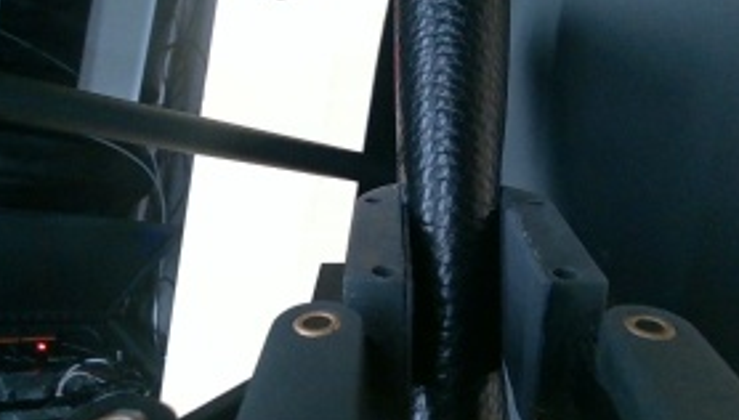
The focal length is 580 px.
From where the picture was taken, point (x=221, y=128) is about 18cm away.
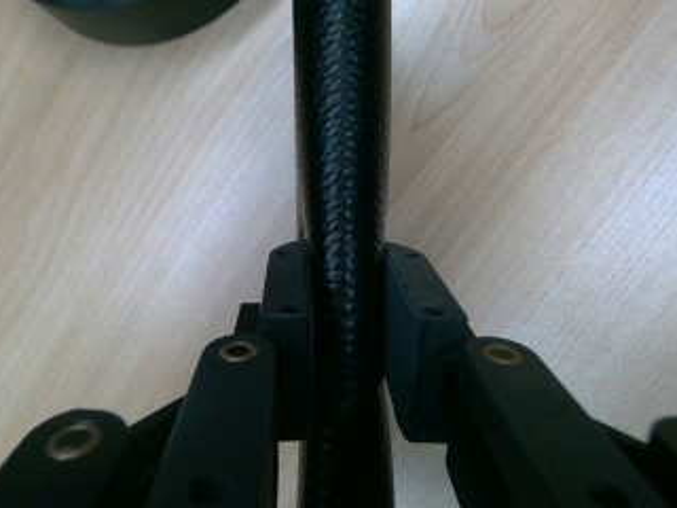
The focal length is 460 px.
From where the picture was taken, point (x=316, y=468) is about 9cm away.
